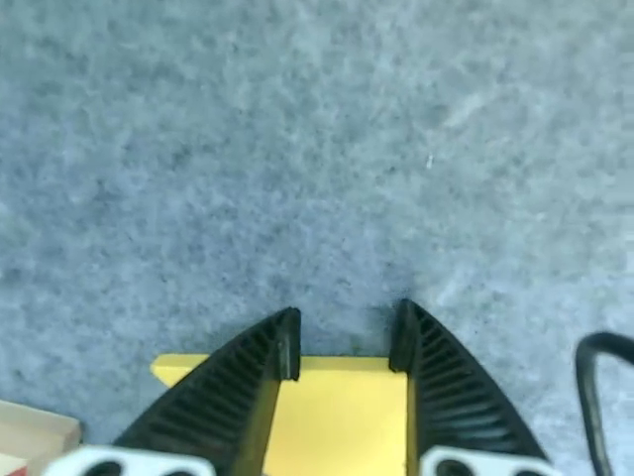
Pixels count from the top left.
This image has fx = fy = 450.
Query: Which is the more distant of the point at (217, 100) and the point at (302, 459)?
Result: The point at (302, 459)
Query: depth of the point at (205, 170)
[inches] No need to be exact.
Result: 5 inches
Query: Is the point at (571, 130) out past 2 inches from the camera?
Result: Yes
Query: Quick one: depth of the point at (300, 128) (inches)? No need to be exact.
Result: 5 inches
